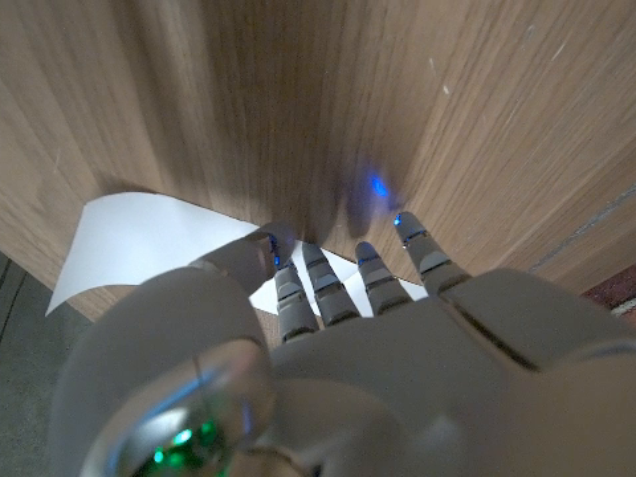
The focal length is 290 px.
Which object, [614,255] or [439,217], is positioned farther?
[614,255]

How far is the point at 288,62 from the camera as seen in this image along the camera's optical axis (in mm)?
111

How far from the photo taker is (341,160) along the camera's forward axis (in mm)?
156

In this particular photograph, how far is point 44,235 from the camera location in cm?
13.1

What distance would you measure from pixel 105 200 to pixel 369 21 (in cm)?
12.8

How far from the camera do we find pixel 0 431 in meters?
0.50

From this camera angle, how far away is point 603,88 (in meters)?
0.18

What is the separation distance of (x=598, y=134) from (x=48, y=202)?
1.032 ft

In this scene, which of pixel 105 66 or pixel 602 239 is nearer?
pixel 105 66

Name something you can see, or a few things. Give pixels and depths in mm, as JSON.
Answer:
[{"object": "receipt paper", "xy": [133, 239], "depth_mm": 129}]

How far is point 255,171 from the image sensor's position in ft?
0.47

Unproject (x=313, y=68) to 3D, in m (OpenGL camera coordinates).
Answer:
(-0.002, 0.060, -0.115)

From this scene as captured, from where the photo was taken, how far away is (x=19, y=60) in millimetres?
83

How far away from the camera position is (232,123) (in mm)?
121

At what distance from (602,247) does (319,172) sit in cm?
42.6

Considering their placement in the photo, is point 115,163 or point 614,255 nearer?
point 115,163

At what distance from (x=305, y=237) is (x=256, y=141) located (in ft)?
0.26

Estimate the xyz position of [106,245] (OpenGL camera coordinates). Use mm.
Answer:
(-98, -3, -128)
